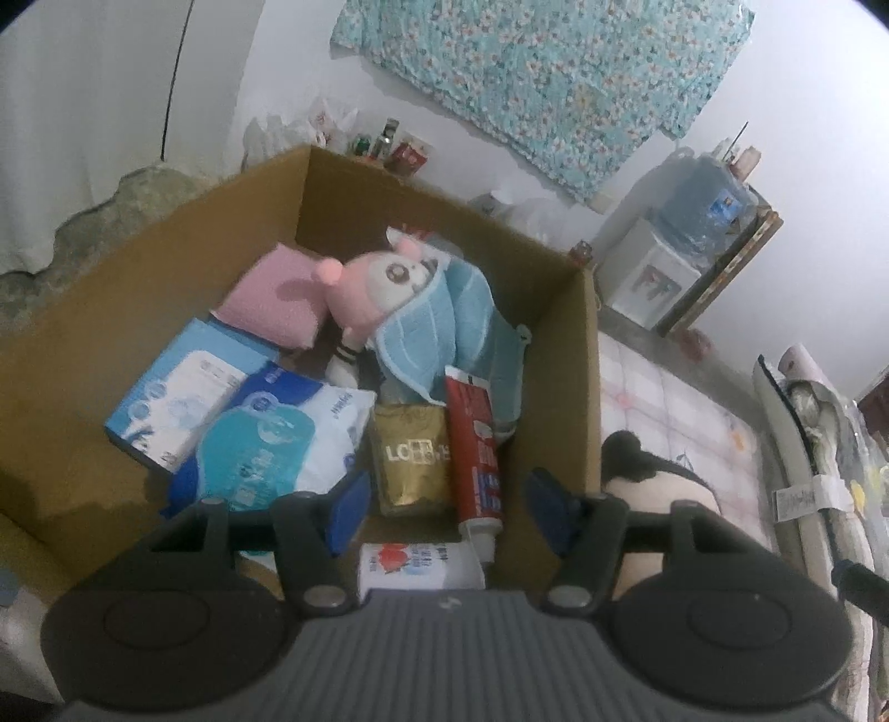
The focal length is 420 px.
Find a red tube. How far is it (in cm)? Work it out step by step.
Position in the image: (475, 450)
Edge pixels: (451, 467), (498, 464)
Apparent size = sqrt((498 - 451)**2 + (467 - 464)**2) = 47 px
Actual size ~ 3.1 cm
Distance = focal length * actual size / apparent size = 420 * 3.1 / 47 = 27.7 cm
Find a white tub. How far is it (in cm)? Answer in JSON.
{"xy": [419, 567], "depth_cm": 19.2}
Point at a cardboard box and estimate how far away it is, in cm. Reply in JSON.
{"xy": [561, 389], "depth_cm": 27.7}
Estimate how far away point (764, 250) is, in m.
1.371
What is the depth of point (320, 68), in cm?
123.3
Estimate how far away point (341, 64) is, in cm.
127.1
